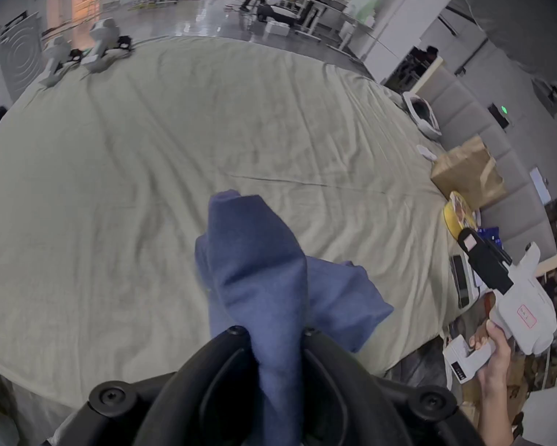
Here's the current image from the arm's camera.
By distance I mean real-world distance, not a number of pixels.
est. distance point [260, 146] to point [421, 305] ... 49 cm.
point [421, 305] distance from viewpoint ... 36 cm.
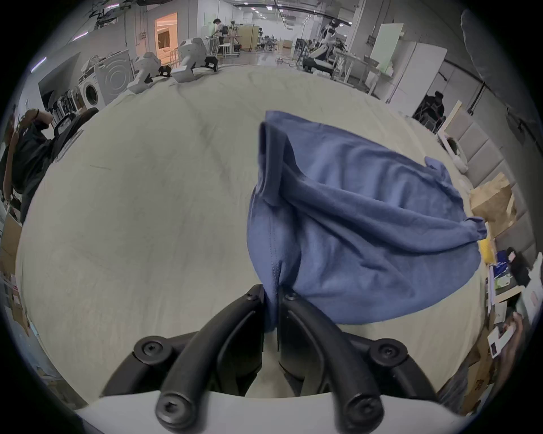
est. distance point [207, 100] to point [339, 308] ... 42 cm.
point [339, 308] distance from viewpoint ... 12 cm.
